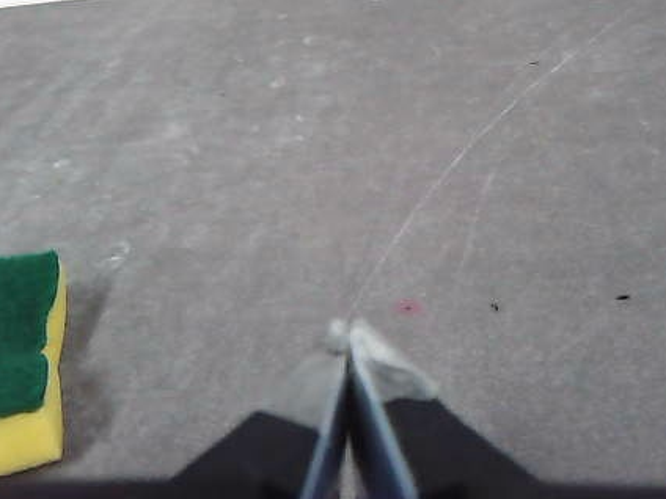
Estimate the camera's range to point (36,292).
(1) 297 millimeters
(2) 1146 millimeters
(3) 151 millimeters
(4) 583 millimeters
(1) 297 millimeters
Between point (27,138) and point (514,386), which is nearer the lens?
(1) point (27,138)
(2) point (514,386)
(2) point (514,386)
Would you say point (391,346) is behind point (608,159), depth-wise, from the camera's view?
(1) Yes
(2) No
(2) No
I need to know: is point (594,193) nearer the camera than point (478,341) is?
(1) No
(2) Yes
(1) No
distance point (594,193) and point (36,292)
(1) 264 millimeters
(2) 57 millimeters
(3) 123 millimeters
(4) 568 millimeters
(1) 264 millimeters
Based on this photo, what's the distance between point (514,386) and point (608,159)?
(1) 168 millimeters
(2) 41 millimeters
(3) 83 millimeters
(4) 340 millimeters
(1) 168 millimeters
How far is point (27,138) located from point (478,341)?
(1) 361 millimeters
(2) 173 millimeters
(1) 361 millimeters
